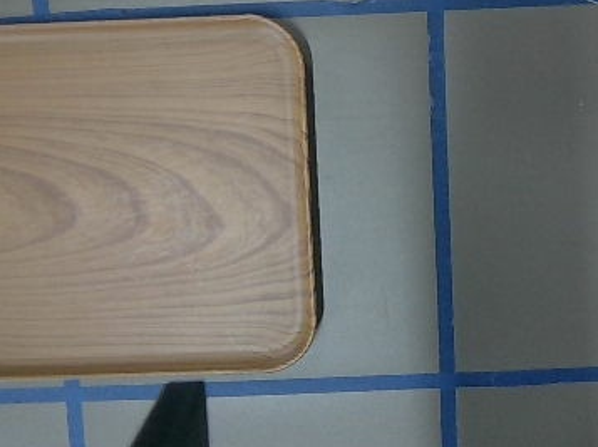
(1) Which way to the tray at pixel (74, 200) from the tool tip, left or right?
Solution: left
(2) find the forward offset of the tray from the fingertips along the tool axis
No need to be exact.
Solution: 33 centimeters
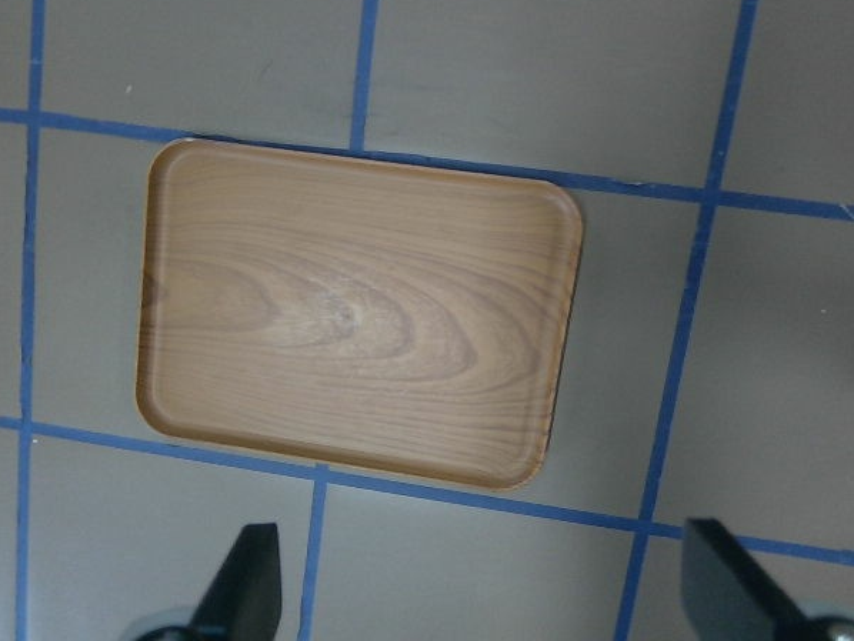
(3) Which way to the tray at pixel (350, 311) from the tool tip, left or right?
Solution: left
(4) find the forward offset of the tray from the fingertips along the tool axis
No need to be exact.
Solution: 33 centimeters
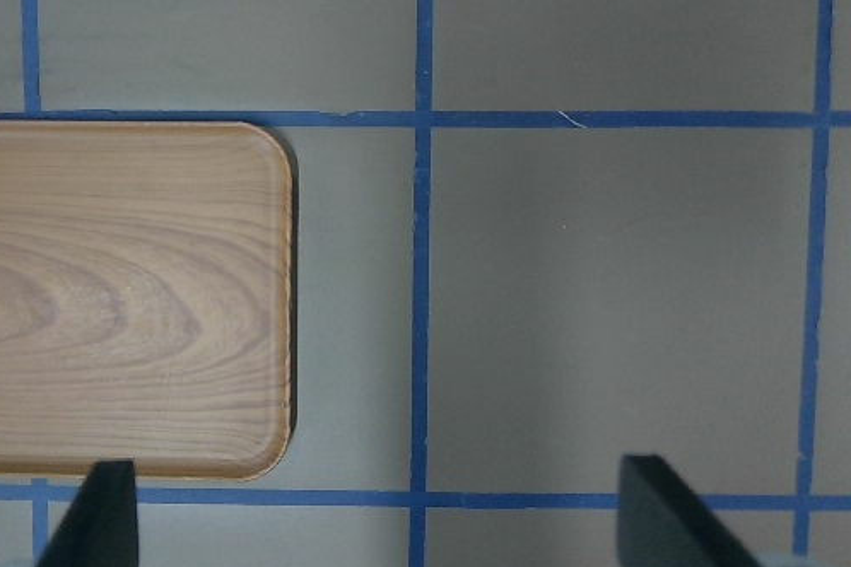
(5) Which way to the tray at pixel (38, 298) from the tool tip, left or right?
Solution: left
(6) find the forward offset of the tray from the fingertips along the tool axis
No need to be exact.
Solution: 34 centimeters
